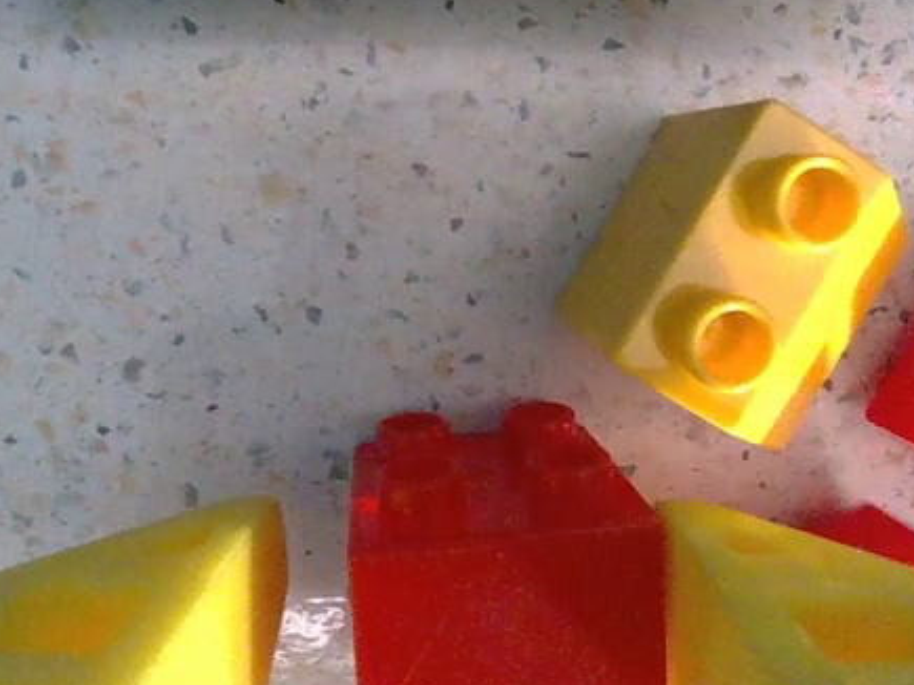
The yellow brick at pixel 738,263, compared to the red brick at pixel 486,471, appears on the right side in the image.
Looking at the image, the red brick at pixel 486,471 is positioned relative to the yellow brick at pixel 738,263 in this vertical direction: down.
